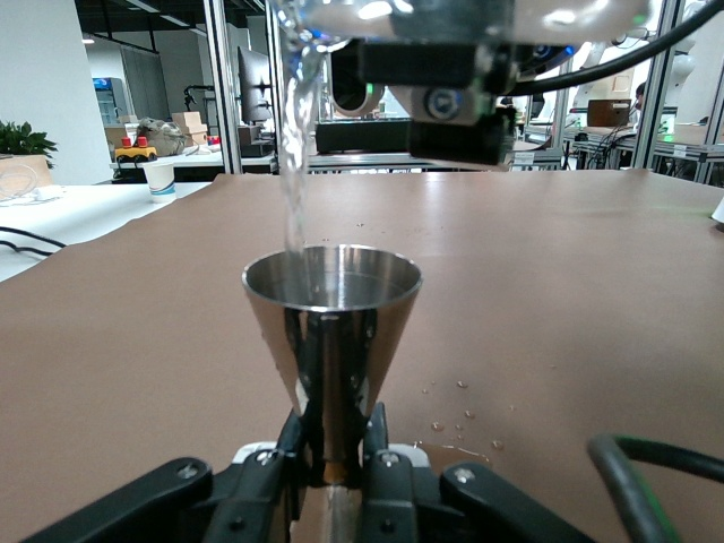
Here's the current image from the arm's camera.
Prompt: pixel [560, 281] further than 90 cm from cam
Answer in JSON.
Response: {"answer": false}

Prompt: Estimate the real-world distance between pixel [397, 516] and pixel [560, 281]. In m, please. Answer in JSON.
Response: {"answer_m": 0.43}

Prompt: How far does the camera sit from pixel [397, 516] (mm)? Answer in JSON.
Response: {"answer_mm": 89}

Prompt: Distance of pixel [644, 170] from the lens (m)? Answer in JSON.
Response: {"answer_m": 1.20}

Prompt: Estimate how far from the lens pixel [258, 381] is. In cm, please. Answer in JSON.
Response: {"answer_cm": 31}

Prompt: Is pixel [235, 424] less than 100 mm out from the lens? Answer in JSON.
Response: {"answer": false}

